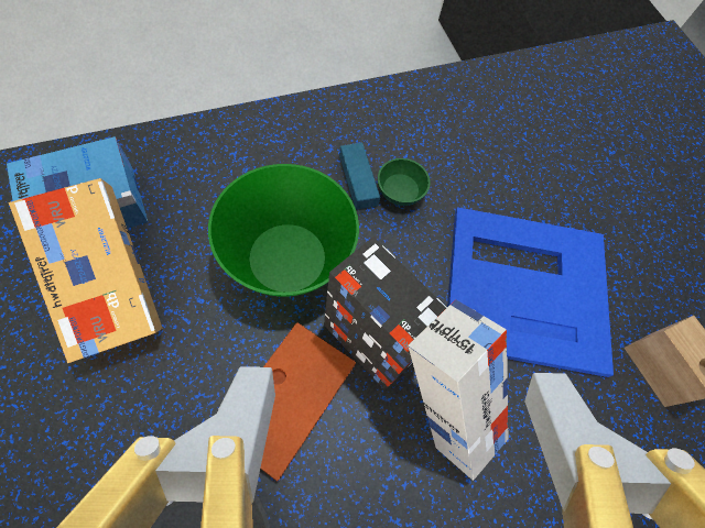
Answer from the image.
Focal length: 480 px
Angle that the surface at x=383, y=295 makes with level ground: 0 degrees
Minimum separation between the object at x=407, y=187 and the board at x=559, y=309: 3.6 cm
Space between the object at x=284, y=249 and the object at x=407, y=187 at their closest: 6.4 cm
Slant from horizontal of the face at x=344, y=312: 90 degrees
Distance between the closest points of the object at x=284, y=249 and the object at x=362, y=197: 4.0 cm
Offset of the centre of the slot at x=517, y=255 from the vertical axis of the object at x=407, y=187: 13.8 cm
